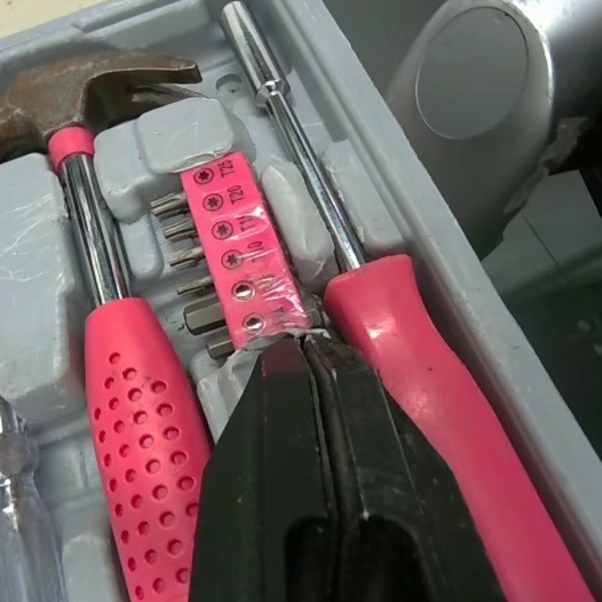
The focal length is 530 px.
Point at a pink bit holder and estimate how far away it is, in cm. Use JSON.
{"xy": [231, 240], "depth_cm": 10.8}
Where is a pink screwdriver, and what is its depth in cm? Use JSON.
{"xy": [430, 355], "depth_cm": 9.2}
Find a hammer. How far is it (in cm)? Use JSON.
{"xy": [58, 107], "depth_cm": 12.9}
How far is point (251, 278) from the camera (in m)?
0.104
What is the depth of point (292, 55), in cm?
13.0
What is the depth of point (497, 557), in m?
0.077
